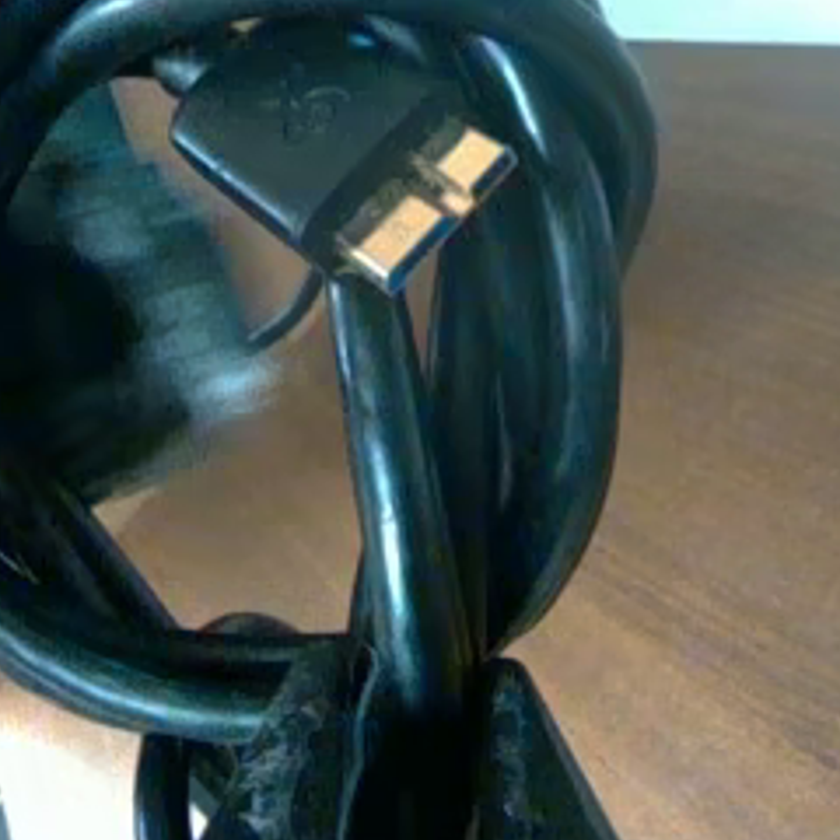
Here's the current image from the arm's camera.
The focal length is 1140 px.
The overall length of the plug at (327,134) works out to 0.023 m.
Along the camera's viewing axis, the plug at (327,134) is 0.088 m out.
The plug at (327,134) measures 0.017 m across.
